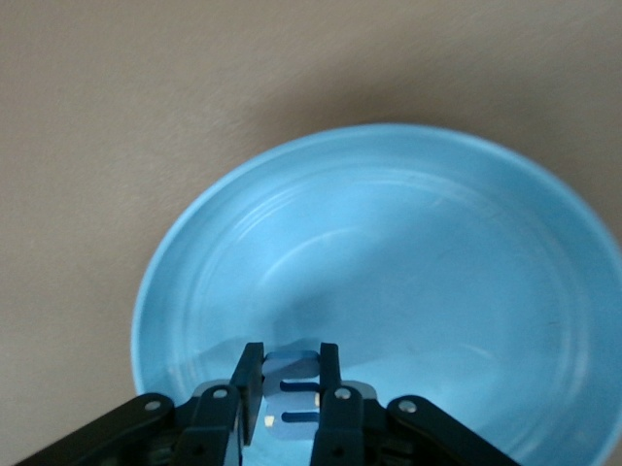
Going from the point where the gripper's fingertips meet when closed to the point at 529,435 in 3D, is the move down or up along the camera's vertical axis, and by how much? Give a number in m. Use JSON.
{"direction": "down", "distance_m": 0.028}

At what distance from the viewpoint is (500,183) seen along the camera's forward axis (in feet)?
0.445

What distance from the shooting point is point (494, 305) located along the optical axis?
0.162 metres

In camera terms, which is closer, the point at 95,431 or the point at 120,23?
the point at 95,431

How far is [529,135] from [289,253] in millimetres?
107

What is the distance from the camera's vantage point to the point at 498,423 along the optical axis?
0.174m

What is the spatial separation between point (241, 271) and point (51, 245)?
0.297 feet

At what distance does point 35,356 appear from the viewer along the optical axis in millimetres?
188

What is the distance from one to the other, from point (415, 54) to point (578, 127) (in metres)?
0.070

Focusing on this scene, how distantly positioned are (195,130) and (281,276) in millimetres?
71

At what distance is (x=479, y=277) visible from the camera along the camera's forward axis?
15.9 cm

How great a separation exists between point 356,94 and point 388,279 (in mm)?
77

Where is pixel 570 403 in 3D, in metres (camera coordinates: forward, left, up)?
(0.160, -0.110, -0.071)

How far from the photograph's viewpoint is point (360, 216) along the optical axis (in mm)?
155

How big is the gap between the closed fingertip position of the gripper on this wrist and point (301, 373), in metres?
0.024

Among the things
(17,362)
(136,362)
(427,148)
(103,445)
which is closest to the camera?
(103,445)

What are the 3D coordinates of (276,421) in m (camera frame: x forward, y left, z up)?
(0.140, 0.014, -0.069)

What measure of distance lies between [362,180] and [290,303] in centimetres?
6.3

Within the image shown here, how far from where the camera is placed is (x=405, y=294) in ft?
0.535

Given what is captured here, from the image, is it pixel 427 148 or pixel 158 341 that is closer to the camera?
pixel 427 148

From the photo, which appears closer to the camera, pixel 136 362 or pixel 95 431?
pixel 95 431

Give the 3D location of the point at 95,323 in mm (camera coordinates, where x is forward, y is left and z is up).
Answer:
(181, 106, -42)

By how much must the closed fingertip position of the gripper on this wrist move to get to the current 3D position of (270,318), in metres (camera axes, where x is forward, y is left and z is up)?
(0.005, 0.009, 0.025)

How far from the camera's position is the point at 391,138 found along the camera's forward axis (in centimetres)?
12.7

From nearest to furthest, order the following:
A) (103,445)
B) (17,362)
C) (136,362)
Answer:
(103,445) < (136,362) < (17,362)

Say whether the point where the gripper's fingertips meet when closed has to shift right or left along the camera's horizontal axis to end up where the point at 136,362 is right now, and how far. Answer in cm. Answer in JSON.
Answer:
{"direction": "left", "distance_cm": 6.3}

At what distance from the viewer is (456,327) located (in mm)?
166
